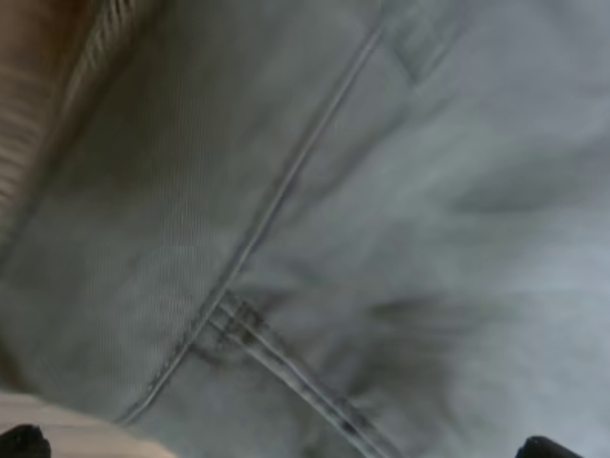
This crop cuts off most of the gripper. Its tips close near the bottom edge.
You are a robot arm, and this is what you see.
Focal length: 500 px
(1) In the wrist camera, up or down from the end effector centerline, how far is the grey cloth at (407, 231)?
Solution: 2.9 centimetres up
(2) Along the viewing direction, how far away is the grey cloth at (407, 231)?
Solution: roughly 12.1 centimetres
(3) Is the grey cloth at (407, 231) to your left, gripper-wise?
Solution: no
